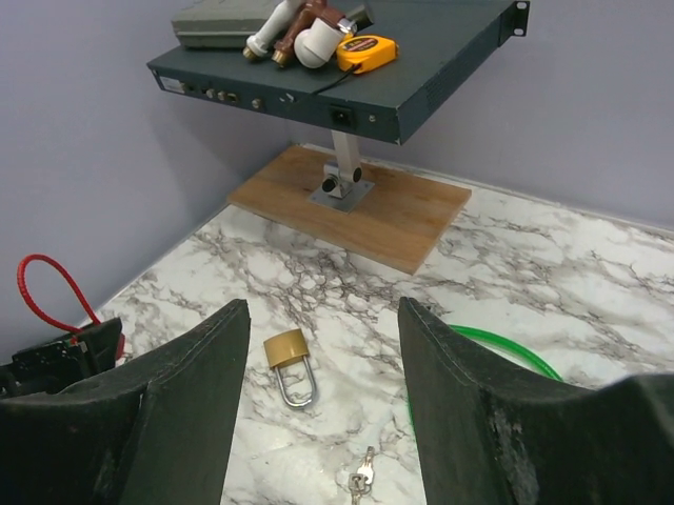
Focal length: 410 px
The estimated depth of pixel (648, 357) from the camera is 0.496 m.
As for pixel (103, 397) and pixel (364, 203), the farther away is pixel (364, 203).
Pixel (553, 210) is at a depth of 0.697 m.
